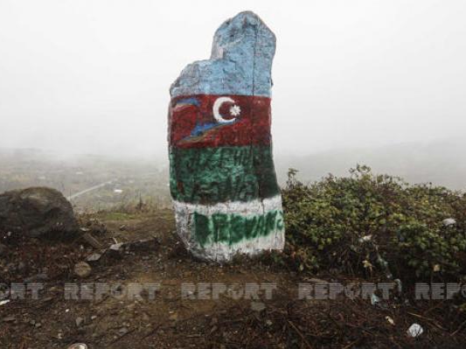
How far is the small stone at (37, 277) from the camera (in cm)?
302.5
